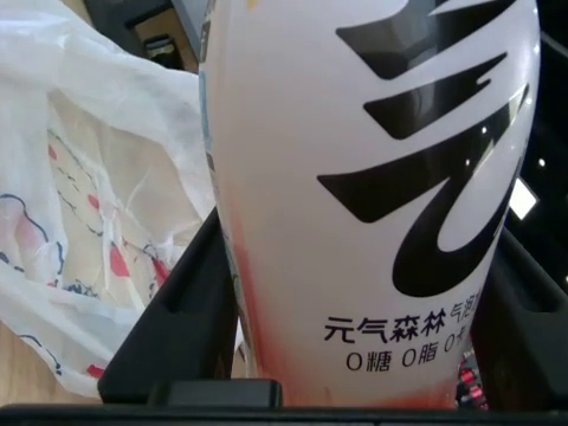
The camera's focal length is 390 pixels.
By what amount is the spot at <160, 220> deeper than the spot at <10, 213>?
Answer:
19.7cm.
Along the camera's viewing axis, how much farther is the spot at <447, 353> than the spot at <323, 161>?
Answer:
2.3cm.
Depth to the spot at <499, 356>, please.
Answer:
7.7cm.
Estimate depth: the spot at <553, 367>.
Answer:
6.3cm.
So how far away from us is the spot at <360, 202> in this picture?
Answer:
6.3cm.
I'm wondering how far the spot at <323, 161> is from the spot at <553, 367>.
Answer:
5.3cm.
